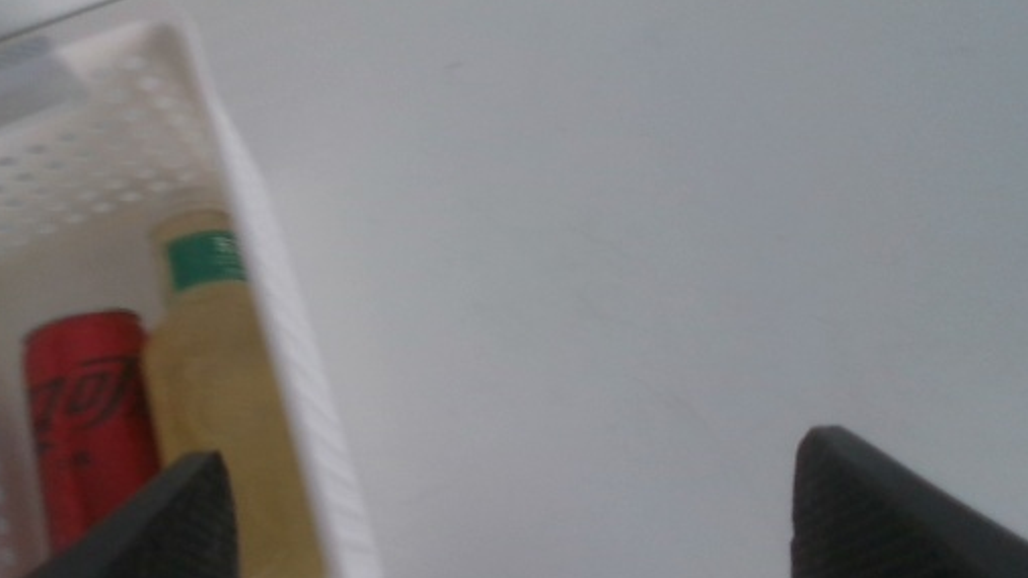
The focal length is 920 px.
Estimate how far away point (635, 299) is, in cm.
47.0
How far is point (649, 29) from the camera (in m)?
0.518
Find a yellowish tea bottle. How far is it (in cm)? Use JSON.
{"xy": [219, 414], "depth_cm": 37.7}
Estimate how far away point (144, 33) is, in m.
0.378
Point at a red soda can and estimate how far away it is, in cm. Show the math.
Pixel: (94, 424)
Opposite edges: (33, 437), (150, 424)
Size in pixels = sqrt((150 - 33)^2 + (437 - 424)^2) = 118 px
True size: about 4.9 cm
Depth = focal length * true size / size in pixels = 920 * 4.9 / 118 = 38.2 cm
